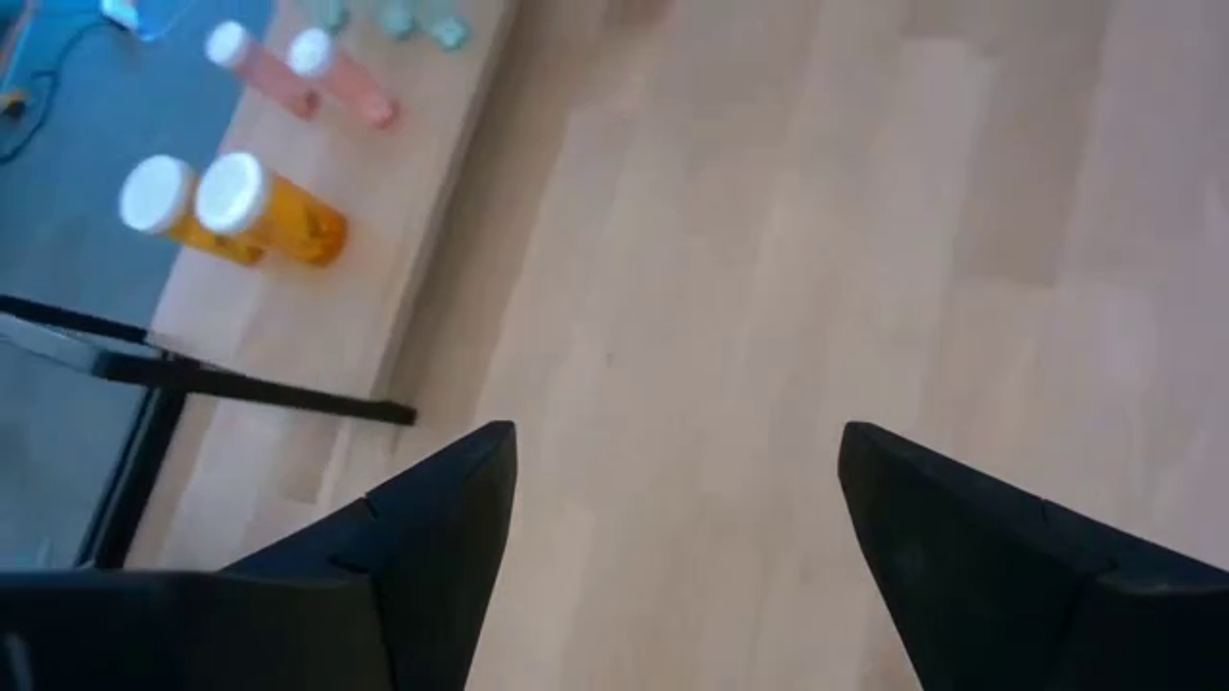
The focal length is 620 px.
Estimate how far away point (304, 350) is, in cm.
37.0
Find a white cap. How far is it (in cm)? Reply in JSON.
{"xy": [233, 192], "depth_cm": 32.0}
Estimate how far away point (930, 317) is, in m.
0.303
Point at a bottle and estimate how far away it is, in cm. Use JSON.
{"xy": [237, 50], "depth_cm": 35.8}
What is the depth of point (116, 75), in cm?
207.1
